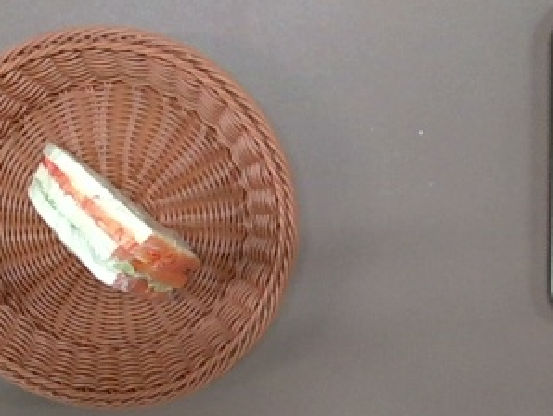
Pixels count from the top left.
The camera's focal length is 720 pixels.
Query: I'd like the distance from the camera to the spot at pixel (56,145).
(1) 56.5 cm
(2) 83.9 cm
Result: 1
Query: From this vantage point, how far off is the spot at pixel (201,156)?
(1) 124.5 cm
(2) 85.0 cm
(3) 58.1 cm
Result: 3
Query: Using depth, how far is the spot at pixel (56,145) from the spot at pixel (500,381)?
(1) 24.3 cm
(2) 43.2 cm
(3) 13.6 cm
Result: 2
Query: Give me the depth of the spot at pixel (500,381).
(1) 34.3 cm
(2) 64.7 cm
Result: 2
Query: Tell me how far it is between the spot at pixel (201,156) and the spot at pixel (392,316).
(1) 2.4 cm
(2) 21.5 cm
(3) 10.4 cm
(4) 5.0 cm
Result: 2
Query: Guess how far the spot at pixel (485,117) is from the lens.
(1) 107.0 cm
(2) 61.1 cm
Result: 2
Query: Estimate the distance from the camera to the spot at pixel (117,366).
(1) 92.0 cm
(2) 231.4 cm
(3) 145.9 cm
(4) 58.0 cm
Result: 4
